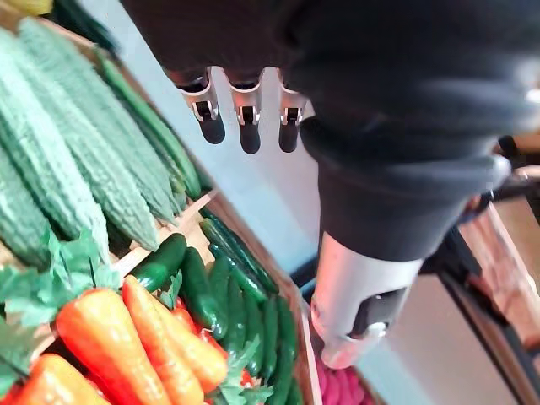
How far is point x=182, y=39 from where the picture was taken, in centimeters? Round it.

Roughly 7 centimeters.

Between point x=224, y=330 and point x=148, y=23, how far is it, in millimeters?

Somewhere around 368 millimeters.

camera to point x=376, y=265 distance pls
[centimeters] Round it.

The depth is 9 centimeters.

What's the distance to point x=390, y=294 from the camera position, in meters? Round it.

That's 0.09 meters.

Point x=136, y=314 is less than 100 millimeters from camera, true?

nope

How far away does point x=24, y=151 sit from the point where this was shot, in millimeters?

205 millimeters.

